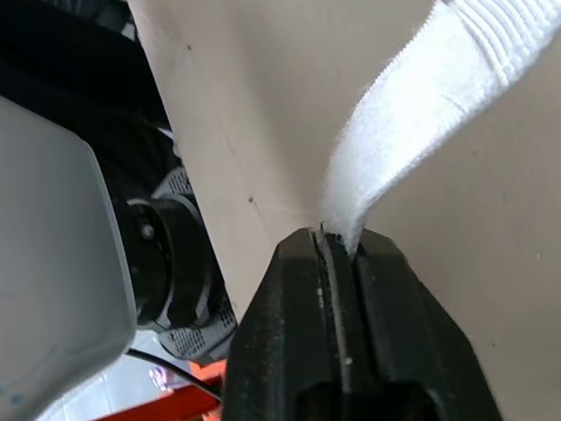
What's the distance to the surface at (195, 129) from the camera position in inches? No need to be exact. Number only.
Answer:
7
Estimate depth: the surface at (208, 287). Give it in inches. No need to be exact. Number only.
Answer:
12
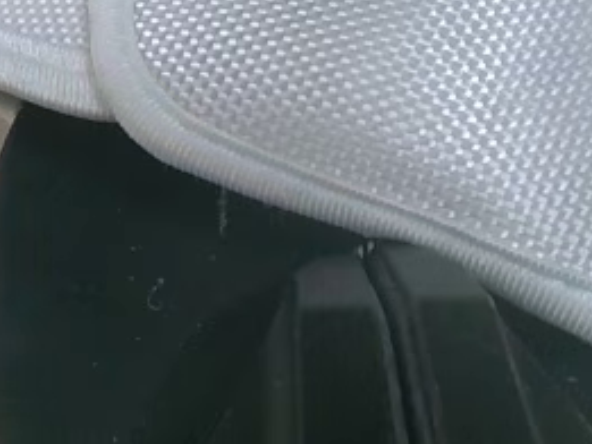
What's the distance to the surface at (409, 186) from the camera position in inches? No need to be exact. Number only.
Answer:
4
Estimate depth: the surface at (486, 316). Give it in inches. No need to be exact. Number only.
Answer:
3
